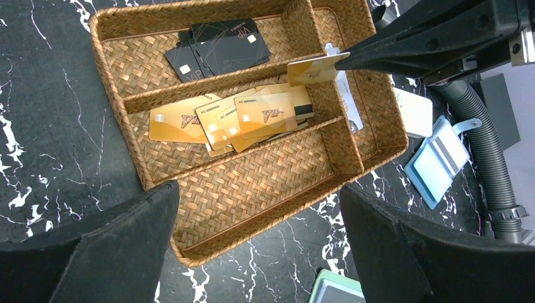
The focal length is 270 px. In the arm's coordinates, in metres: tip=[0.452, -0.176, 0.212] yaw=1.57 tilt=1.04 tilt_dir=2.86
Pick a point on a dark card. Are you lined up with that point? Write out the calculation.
Dark card: at (233, 50)
Spot straight below the gripper: (189, 184)
Offset right in the image ≈ 0.046 m
Offset up in the image ≈ 0.169 m
Image right, in the arm's axes = (cos(yaw), sin(yaw)) = (cos(1.57), sin(1.57)) = (0.001, 1.000)
Image up, in the arm's axes = (-sin(yaw), cos(yaw)) = (-1.000, 0.001)
Move = offset right × image right + offset up × image up = 0.046 × (0.001, 1.000) + 0.169 × (-1.000, 0.001) = (-0.169, 0.046) m
New position = tip + move = (0.452, -0.176) + (-0.169, 0.046) = (0.283, -0.130) m
Distance to move = √((-0.169)² + 0.046²) = 0.175 m
Lined up (within 0.02 m)? 0.175 ≥ 0.02, so no
